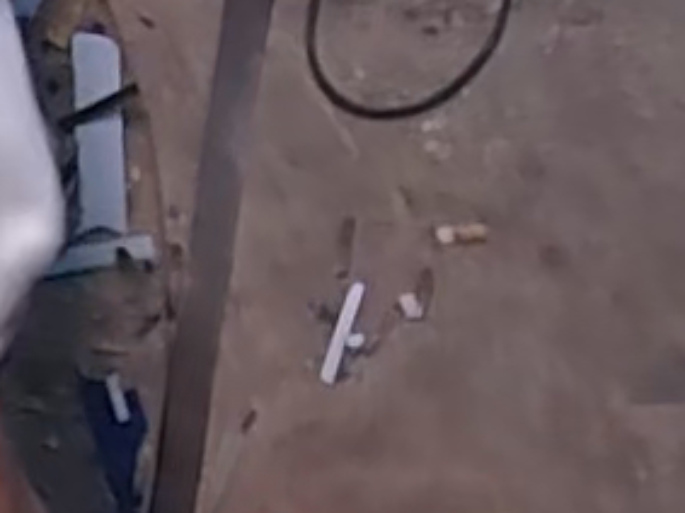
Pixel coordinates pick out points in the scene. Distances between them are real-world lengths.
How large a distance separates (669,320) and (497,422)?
0.482 feet

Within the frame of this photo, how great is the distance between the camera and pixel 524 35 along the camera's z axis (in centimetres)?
108.5

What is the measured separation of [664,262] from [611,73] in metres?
0.141

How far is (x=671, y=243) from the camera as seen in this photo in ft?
3.506

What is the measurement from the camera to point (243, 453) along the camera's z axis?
112.5cm

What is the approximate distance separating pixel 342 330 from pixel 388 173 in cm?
12.2

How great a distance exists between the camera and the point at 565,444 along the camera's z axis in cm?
110.8

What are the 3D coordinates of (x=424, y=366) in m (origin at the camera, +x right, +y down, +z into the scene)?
(0.061, 0.081, 1.114)

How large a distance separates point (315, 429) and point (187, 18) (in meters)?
0.322

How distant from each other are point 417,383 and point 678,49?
31.0cm

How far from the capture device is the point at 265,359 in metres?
1.121

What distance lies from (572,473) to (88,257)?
15.42 inches

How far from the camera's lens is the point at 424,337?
111.2 cm

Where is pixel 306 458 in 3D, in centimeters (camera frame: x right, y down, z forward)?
(-2.7, 15.0, 112.1)

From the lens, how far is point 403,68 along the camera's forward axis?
3.587 ft

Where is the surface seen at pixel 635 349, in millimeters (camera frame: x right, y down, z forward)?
(212, 67, 1087)

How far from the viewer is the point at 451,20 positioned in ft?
3.577

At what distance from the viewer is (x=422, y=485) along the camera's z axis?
1116mm
